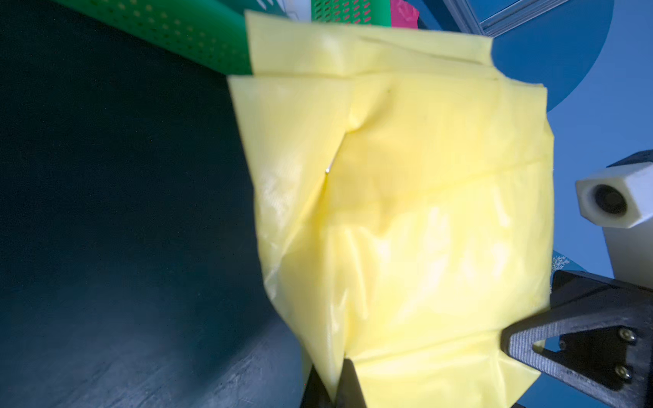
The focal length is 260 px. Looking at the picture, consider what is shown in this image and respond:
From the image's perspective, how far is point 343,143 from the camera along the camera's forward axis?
0.247 ft

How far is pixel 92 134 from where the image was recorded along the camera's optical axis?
17.6cm

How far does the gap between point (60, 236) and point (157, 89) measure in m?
0.112

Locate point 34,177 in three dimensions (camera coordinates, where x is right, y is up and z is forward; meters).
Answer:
(-0.168, 0.015, 0.157)

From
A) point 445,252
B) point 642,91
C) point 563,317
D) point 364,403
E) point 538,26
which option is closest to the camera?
point 364,403

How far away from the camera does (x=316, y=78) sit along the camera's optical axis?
0.067 meters

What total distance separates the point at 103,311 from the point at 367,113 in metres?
0.203

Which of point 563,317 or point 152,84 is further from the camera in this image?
point 152,84

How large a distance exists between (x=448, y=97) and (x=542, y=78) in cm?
70.5

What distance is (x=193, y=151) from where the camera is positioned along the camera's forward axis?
217 millimetres

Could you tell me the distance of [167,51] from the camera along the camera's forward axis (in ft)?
0.689

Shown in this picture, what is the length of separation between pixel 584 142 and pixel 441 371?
2.222ft

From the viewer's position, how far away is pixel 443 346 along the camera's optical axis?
0.370 ft

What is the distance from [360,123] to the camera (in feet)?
0.250

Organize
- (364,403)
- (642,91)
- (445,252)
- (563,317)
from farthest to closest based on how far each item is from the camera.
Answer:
(642,91) → (563,317) → (445,252) → (364,403)

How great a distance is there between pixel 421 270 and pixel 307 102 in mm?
69

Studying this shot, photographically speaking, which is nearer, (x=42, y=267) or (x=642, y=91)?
(x=42, y=267)

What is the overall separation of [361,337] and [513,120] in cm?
10.2

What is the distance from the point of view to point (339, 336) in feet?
0.261

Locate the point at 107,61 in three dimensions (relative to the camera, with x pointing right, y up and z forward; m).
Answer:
(-0.148, 0.091, 0.185)

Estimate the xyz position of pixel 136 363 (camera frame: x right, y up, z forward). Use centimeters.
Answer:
(-12.9, -10.2, 18.1)

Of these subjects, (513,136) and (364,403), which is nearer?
(364,403)

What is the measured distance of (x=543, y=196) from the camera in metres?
0.130
